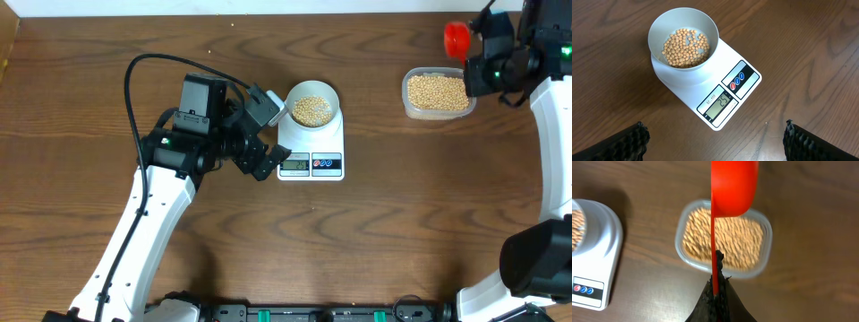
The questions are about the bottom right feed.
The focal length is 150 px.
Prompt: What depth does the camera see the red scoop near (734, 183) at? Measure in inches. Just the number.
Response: 3.4

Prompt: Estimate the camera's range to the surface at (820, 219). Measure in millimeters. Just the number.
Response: 318

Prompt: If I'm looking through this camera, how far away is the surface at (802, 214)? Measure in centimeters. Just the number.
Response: 31.9

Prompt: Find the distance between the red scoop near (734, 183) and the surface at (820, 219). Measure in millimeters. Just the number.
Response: 322

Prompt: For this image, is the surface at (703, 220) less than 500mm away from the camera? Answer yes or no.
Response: yes

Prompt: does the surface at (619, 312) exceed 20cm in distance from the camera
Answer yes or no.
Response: yes

